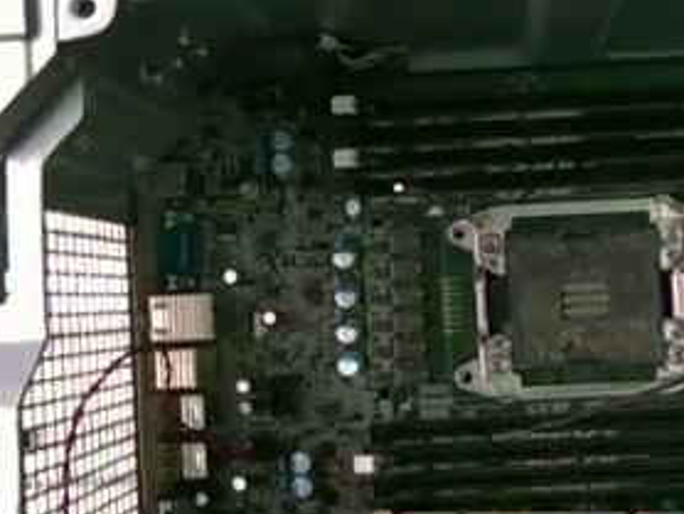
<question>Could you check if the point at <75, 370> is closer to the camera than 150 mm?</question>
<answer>No</answer>
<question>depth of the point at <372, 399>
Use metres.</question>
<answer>Approximately 0.382 m</answer>
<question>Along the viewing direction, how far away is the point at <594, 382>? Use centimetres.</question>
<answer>Approximately 36.7 cm</answer>
